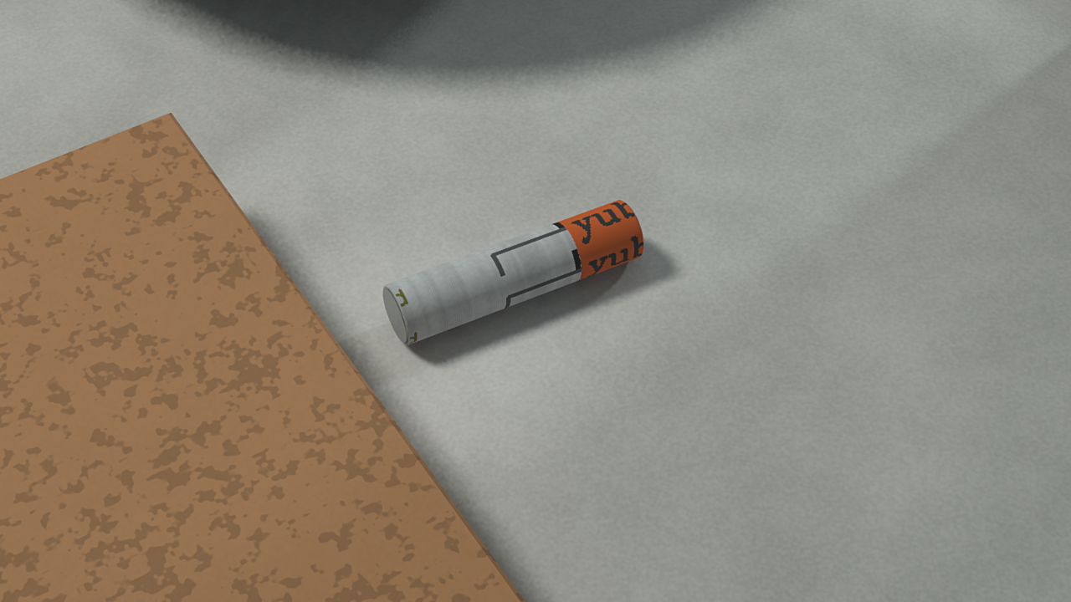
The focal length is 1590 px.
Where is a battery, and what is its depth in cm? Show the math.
Pixel: (512, 272)
Edges: (388, 317), (640, 225)
Apparent size = sqrt((640 - 388)**2 + (317 - 225)**2) = 268 px
Actual size ~ 4.5 cm
Depth = focal length * actual size / apparent size = 1590 * 4.5 / 268 = 26.7 cm
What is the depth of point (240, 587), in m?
0.21
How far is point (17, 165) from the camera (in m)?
0.29
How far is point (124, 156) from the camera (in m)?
0.26
